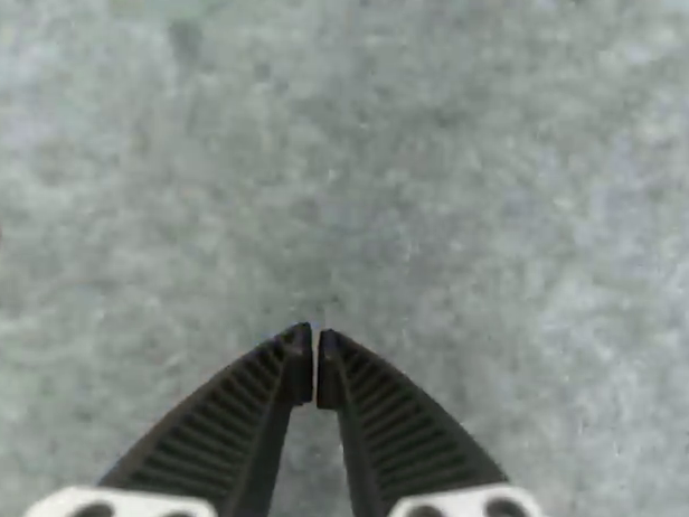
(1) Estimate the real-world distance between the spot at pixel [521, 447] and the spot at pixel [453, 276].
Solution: Roughly 5cm.
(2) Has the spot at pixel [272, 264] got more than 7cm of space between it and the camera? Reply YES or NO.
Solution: YES.
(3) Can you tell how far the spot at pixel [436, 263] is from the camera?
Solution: Roughly 14cm.
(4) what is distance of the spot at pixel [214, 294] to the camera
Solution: Roughly 13cm.
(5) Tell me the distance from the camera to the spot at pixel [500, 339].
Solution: Roughly 14cm.
